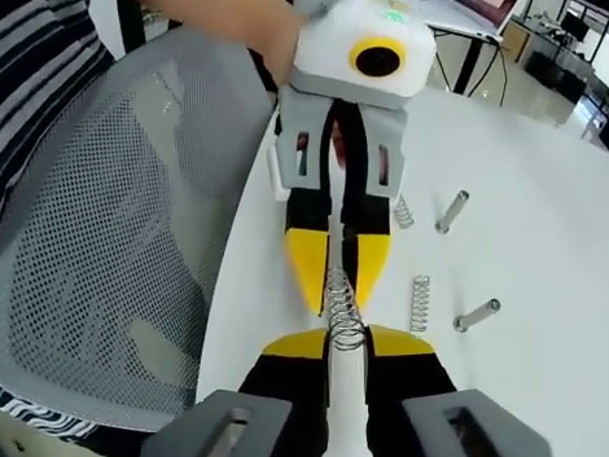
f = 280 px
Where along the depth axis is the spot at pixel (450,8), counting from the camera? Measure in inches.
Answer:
I'd say 18 in.
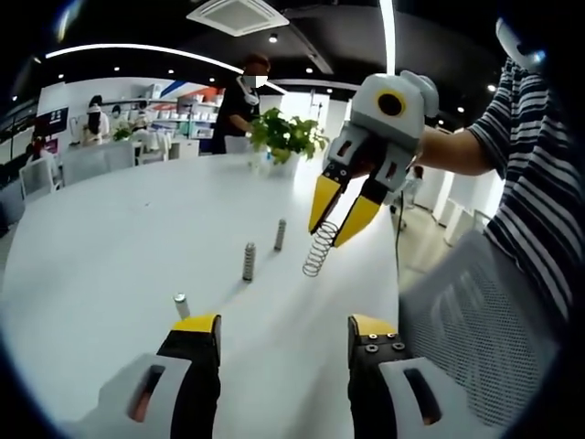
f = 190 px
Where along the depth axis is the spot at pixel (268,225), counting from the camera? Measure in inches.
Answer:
I'd say 16 in.
